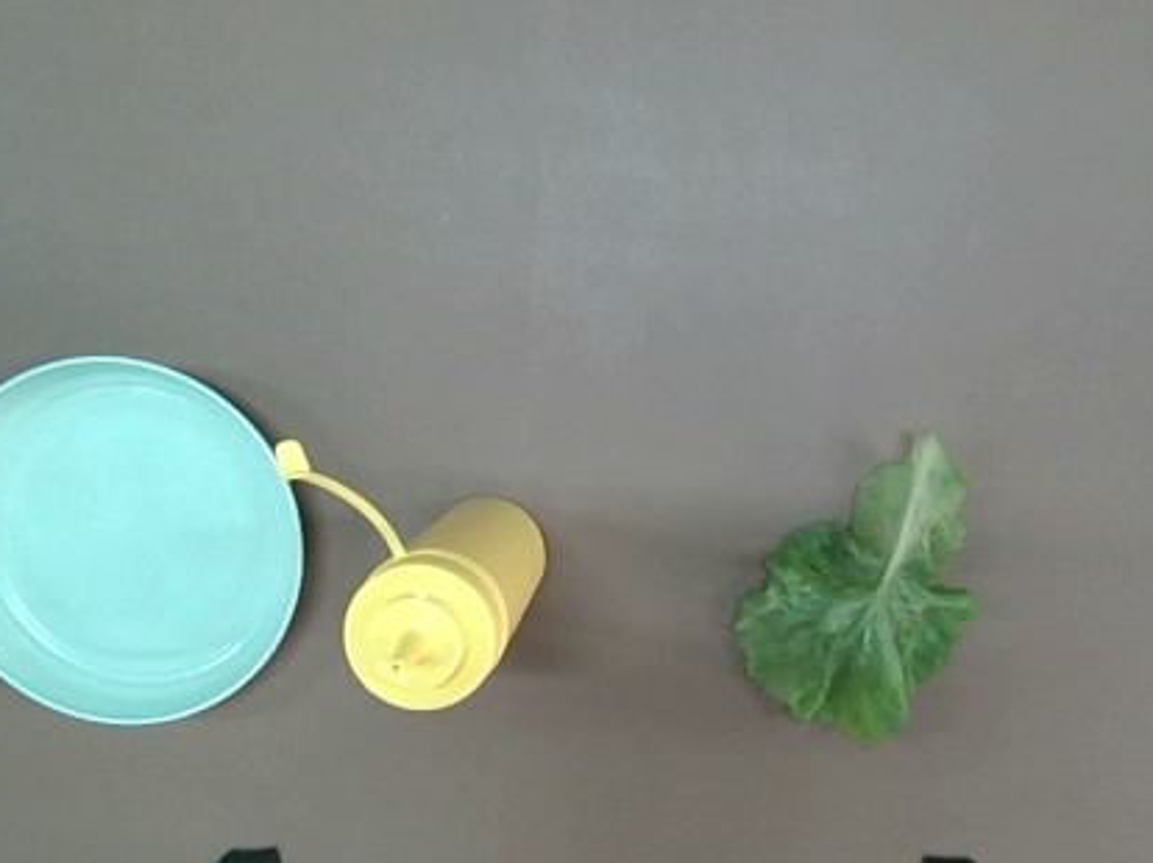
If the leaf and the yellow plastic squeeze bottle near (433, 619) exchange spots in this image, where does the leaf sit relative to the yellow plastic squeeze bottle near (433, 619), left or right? left
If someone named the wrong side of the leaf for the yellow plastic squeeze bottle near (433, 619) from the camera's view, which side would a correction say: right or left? left
